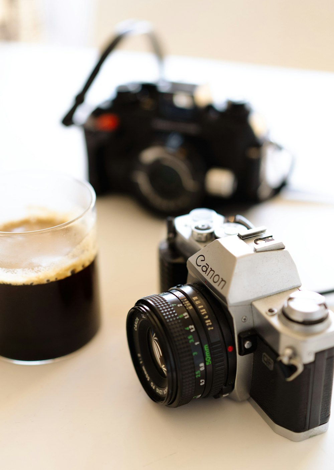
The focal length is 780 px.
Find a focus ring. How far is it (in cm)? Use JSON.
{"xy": [179, 349], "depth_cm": 42.6}
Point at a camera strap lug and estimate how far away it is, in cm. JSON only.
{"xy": [289, 362], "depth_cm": 41.0}
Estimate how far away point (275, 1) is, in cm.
61.5
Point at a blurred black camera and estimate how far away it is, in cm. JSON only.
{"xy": [177, 145], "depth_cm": 61.6}
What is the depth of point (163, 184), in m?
0.636
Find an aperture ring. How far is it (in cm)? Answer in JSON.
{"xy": [212, 337], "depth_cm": 43.5}
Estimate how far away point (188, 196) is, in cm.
63.0
